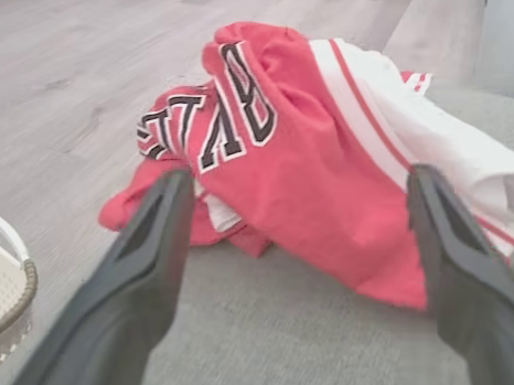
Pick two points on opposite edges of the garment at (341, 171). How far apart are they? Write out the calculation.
True size ≈ 12.0 cm
Opposite edges: (316, 267), (374, 51)
Size in pixels = √((374 − 316)² + (267 − 51)²) = 224 px
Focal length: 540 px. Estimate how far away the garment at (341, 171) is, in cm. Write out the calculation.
Depth = focal length × true size / size in pixels = 540 × 12.0 / 224 = 28.9 cm
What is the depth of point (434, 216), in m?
0.09
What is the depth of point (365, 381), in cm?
24.3
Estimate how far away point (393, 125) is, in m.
0.28
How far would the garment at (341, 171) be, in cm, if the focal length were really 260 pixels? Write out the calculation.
Depth = focal length × true size / size in pixels = 260 × 12.0 / 224 = 13.9 cm
